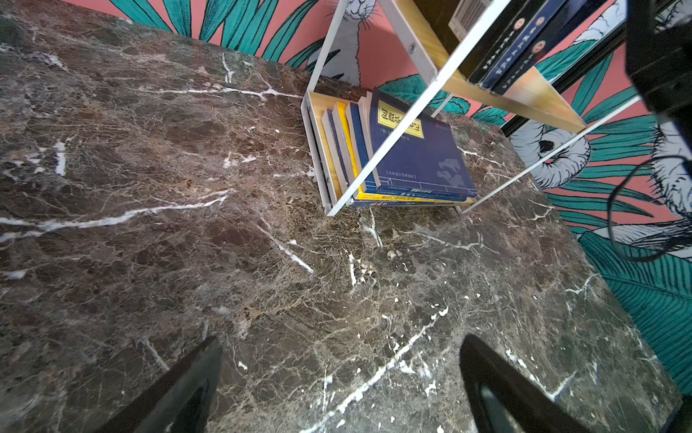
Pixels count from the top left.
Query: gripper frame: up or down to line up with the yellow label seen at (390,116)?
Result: Move up.
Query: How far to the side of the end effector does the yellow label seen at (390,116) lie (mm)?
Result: About 77 mm right, I think.
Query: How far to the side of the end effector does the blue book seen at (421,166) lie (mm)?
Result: About 121 mm right, I think.
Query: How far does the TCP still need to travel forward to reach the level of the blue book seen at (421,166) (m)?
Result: Roughly 0.268 m.
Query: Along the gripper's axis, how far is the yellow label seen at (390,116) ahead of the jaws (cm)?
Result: Approximately 29.6 cm.
